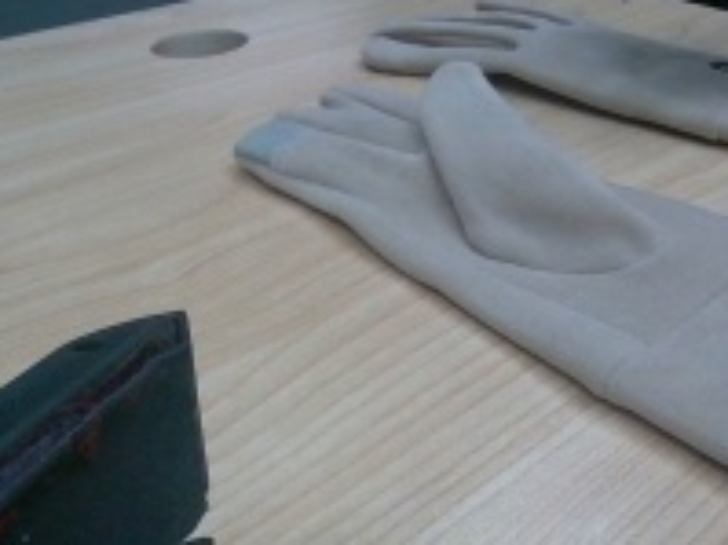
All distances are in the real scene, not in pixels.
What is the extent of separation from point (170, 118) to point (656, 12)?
28.2cm

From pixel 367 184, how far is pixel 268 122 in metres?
0.059

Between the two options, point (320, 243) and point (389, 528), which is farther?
point (320, 243)

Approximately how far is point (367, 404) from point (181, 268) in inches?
3.56

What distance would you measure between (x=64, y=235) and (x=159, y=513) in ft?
0.703

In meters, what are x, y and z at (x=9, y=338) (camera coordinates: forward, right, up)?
(0.236, -0.094, -0.018)

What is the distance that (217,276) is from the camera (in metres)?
0.252

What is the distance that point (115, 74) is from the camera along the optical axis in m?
0.421

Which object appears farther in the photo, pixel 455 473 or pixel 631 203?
pixel 631 203

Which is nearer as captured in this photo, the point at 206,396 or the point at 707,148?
the point at 206,396

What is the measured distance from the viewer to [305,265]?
0.830 ft

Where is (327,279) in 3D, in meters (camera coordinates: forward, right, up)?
(0.245, -0.010, -0.002)

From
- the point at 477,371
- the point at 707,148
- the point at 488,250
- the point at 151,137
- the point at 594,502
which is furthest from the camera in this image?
the point at 151,137

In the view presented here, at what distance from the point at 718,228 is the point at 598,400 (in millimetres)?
94

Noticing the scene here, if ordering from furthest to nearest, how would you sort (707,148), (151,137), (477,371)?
1. (151,137)
2. (707,148)
3. (477,371)

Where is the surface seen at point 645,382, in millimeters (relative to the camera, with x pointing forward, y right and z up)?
(188, 70, -27)

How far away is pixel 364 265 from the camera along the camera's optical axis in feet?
0.821

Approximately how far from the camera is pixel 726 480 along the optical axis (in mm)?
160

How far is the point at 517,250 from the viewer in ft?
0.799

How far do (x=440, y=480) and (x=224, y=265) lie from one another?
0.114m

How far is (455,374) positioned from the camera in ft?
0.656

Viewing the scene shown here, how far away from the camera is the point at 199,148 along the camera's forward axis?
1.102ft

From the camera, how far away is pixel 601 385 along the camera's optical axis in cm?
19.0
